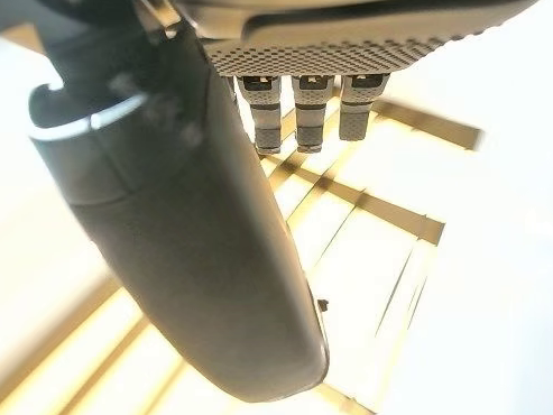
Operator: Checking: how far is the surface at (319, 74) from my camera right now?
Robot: 10.7 cm
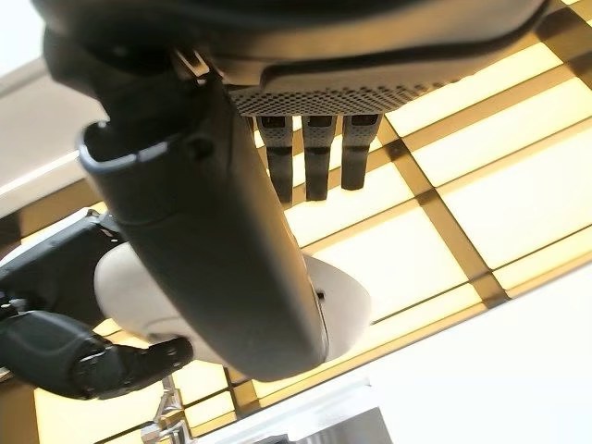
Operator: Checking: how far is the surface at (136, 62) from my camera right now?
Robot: 4.2 cm
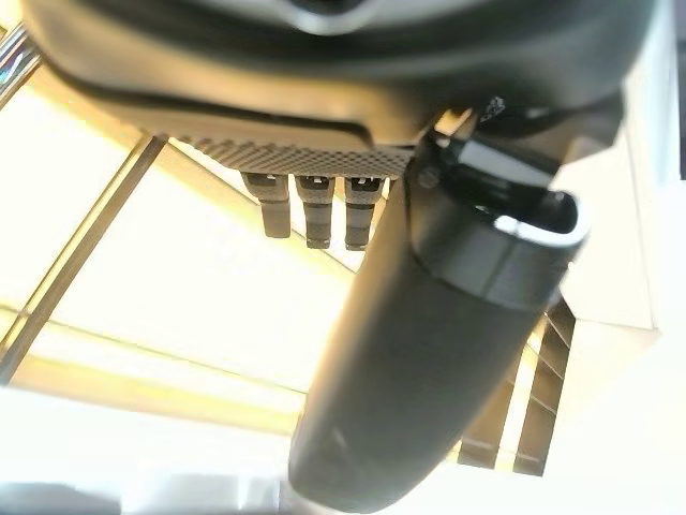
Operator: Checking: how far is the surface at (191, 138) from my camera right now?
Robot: 5.9 cm
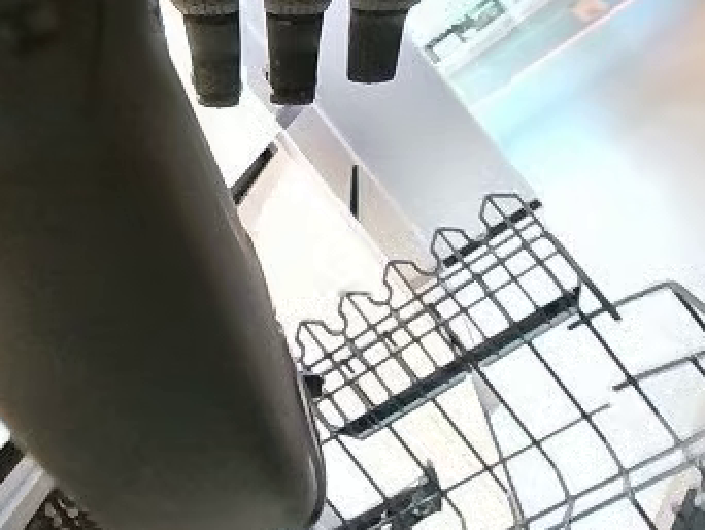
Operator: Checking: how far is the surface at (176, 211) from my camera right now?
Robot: 5.8 cm
